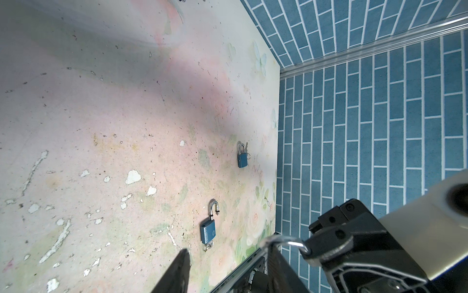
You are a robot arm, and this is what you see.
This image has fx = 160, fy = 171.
Q: Left or right: where is the padlock located at (207, 226) relative to the jaws?
A: left
Q: From the fingertips, how far forward (along the gripper axis) is the padlock located at (207, 226) in centimetres? Round it.
A: 19 centimetres
